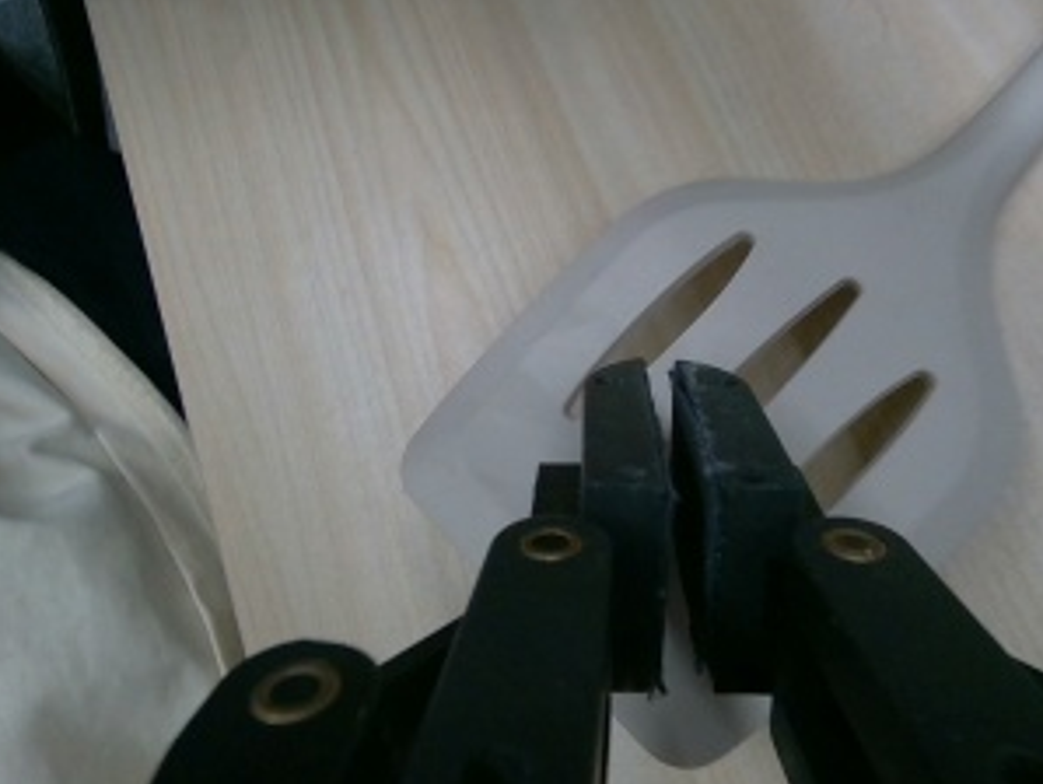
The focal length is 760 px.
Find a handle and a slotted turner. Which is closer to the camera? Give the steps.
Handle: at (995, 148), depth ≈ 15.2 cm
Slotted turner: at (810, 253), depth ≈ 12.4 cm
Comparison: 12.4 < 15.2
Closer: slotted turner
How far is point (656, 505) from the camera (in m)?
0.075
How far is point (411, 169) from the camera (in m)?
0.177
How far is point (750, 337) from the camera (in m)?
0.113
